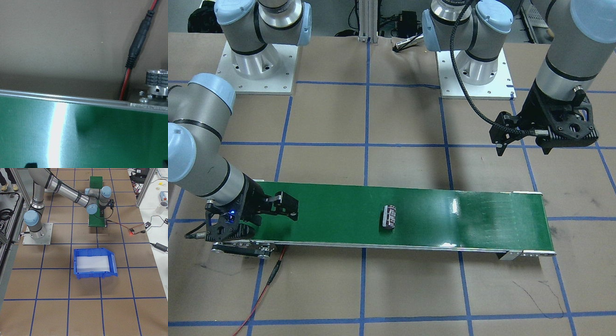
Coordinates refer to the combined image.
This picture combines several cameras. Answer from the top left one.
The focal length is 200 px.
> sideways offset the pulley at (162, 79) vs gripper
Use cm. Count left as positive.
-5.3
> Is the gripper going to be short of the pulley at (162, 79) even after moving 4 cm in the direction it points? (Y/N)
N
